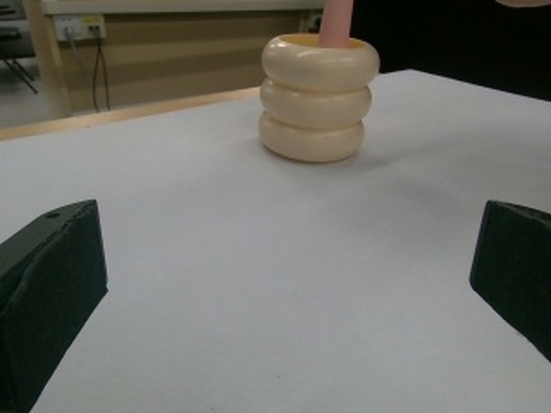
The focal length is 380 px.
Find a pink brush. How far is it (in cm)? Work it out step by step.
Location: (338, 36)
Edge pixels: (322, 22), (349, 25)
Size in the image = √((349 - 322)² + (25 - 22)²) = 27 px
Physical size ≈ 2.3 cm
Distance from the camera = focal length · physical size / size in the image = 380 · 2.3 / 27 = 32.4 cm
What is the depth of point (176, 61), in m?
1.583
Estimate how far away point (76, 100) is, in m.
1.478
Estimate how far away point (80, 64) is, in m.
1.420
